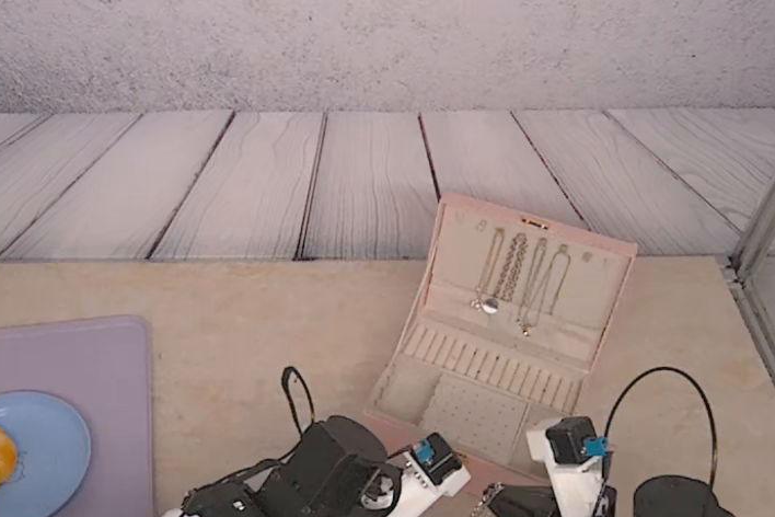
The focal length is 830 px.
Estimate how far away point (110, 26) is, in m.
0.992
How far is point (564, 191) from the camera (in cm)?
117.5
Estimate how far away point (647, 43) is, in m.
1.007
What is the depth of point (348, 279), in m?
1.227
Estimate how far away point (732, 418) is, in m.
1.065
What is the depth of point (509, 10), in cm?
97.5
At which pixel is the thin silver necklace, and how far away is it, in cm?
(564, 260), 96.1 cm
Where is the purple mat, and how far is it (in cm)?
(113, 389), 107.7 cm
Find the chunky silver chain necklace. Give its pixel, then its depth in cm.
(508, 280), 100.9 cm
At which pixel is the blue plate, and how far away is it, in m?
(53, 437), 1.026 m
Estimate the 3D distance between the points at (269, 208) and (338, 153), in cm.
13.8
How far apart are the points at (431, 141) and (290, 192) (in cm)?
20.9
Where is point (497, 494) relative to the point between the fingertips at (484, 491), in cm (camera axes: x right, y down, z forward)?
0.8, -0.1, -1.8
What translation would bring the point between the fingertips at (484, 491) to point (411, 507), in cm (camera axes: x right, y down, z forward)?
-7.4, 0.2, -5.7
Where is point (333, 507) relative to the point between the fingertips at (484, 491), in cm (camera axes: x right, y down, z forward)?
-14.2, -1.2, -12.1
